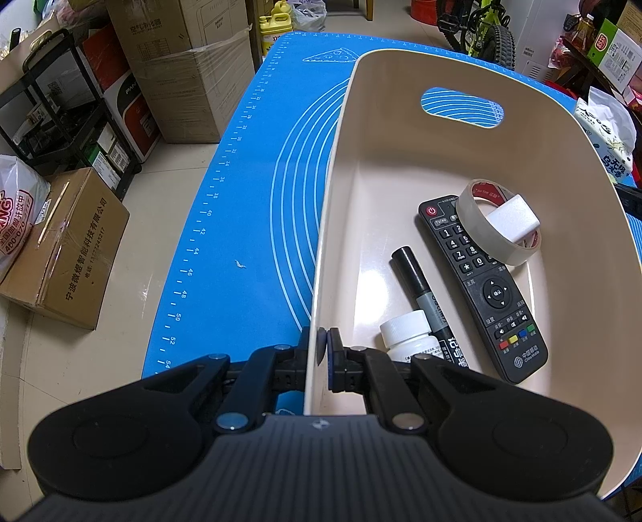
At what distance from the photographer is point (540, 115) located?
7.57 inches

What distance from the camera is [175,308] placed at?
0.22 metres

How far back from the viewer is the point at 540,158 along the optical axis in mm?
216

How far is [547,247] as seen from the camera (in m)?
0.22

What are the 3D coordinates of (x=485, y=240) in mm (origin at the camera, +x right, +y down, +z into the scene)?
(130, -17, 215)

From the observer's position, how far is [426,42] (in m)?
1.31

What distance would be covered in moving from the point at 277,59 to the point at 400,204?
1.036 ft

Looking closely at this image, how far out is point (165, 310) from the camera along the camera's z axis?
221mm

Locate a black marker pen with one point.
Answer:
(425,304)

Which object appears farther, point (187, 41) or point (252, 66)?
point (252, 66)

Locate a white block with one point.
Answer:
(513, 219)

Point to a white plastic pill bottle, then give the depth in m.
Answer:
(409,337), 0.179 m

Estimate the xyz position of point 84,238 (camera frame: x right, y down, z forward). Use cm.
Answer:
(-62.3, -6.0, 60.0)

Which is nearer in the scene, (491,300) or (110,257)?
(491,300)

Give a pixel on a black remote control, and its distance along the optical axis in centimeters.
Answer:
(486, 289), 20.3 centimeters

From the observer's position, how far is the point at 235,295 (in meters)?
0.23

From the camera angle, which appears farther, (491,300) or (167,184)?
(167,184)

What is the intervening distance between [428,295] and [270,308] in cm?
11.8

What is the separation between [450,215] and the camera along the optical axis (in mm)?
236

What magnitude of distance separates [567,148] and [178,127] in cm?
104.4

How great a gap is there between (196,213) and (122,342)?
1.998ft
